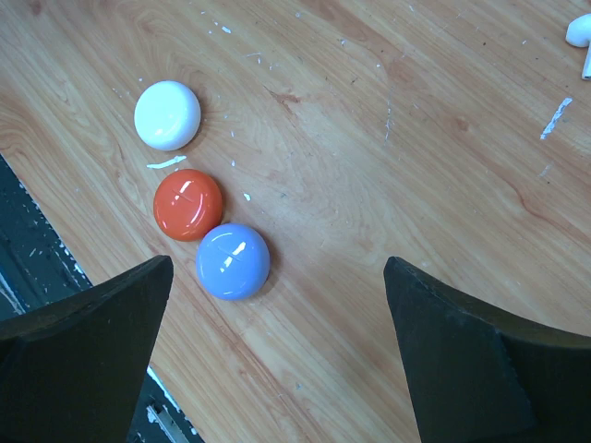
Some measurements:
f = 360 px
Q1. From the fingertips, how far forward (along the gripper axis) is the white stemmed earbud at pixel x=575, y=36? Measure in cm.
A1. 11.7

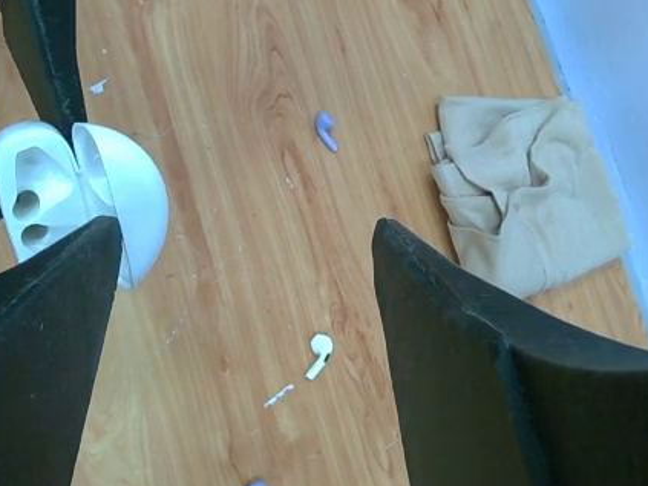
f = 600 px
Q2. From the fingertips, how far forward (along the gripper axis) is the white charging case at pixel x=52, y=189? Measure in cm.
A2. 1.1

